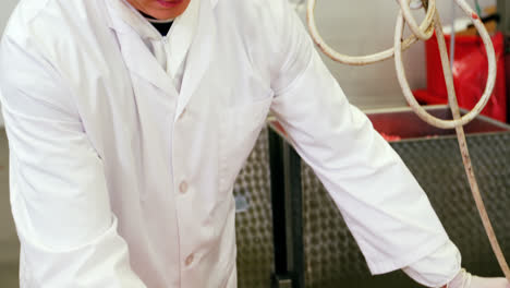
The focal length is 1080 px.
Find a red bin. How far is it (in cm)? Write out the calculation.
Location: (466, 74)
Edge pixels: (427, 61), (506, 91)
Size in pixels = sqrt((506 - 427)^2 + (91 - 61)^2) = 85 px
Physical size ≈ 32.7 cm
Depth = focal length * physical size / size in pixels = 1080 * 32.7 / 85 = 415.5 cm
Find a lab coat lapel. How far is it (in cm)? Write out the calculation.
Location: (144, 62)
Edge pixels: (119, 35), (172, 93)
Size in pixels = sqrt((172 - 119)^2 + (93 - 35)^2) = 79 px
Physical size ≈ 14.9 cm
Depth = focal length * physical size / size in pixels = 1080 * 14.9 / 79 = 203.7 cm
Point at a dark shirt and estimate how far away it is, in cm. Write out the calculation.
Location: (159, 25)
Edge pixels: (140, 12), (169, 30)
Size in pixels = sqrt((169 - 140)^2 + (30 - 12)^2) = 34 px
Physical size ≈ 6.7 cm
Depth = focal length * physical size / size in pixels = 1080 * 6.7 / 34 = 212.8 cm
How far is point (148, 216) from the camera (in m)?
2.175
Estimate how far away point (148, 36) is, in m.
2.058
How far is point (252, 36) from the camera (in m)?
2.176
